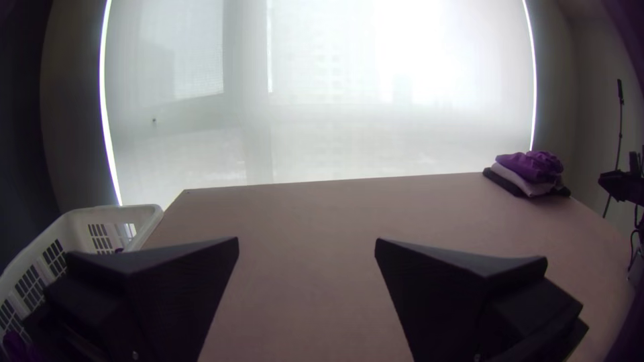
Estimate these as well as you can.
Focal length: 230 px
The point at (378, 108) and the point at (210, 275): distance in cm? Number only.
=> 67.8
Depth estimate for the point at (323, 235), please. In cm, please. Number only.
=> 31.9
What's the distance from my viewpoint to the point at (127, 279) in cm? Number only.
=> 4.0
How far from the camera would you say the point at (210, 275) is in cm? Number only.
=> 7.8
